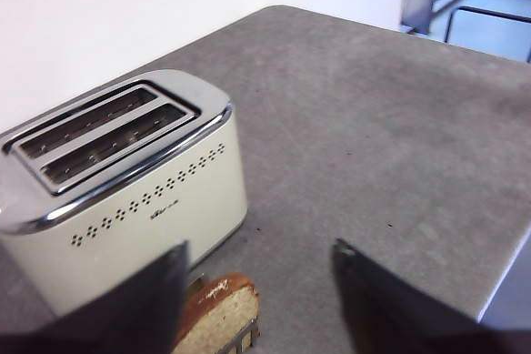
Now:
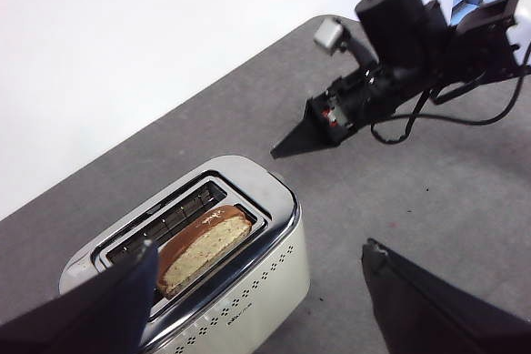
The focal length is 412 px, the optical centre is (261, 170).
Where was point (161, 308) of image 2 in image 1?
[71, 183]
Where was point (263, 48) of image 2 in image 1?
[214, 28]
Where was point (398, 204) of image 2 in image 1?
[339, 149]
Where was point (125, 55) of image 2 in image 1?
[68, 7]
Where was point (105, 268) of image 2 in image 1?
[15, 156]
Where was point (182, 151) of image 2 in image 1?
hidden
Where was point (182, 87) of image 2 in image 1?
[129, 54]
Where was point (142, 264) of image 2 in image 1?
on the gripper
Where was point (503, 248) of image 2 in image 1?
[437, 180]
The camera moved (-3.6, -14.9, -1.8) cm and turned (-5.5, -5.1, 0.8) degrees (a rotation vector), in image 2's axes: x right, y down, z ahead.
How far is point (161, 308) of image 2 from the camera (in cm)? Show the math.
In image 1: (71, 183)
Lens distortion: small
With the camera's turn undone = (71, 183) rotated by (5.5, 5.1, -0.8) degrees = (114, 146)
Parallax in y = 146 − 308 = -162 px
Pixels from centre = 146 − 170 = -24 px
Depth = (focal length × move down − pixels from centre × move ahead) ÷ parallax = (412 × (-14.9) − (-24) × (-1.8)) ÷ (-162) = (-6138.8 − 43.2) ÷ (-162) = -6182 ÷ (-162) = 38.2 cm
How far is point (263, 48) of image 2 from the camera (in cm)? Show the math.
In image 1: (214, 28)
Lens distortion: small
With the camera's turn undone = (214, 28) rotated by (5.5, 5.1, -0.8) degrees = (247, -16)
Parallax in y = -16 − 48 = -64 px
Pixels from centre = -16 − 170 = -186 px
Depth = (focal length × move down − pixels from centre × move ahead) ÷ parallax = (412 × (-14.9) − (-186) × (-1.8)) ÷ (-64) = (-6138.8 − 334.8) ÷ (-64) = -6473.6 ÷ (-64) = 101.2 cm
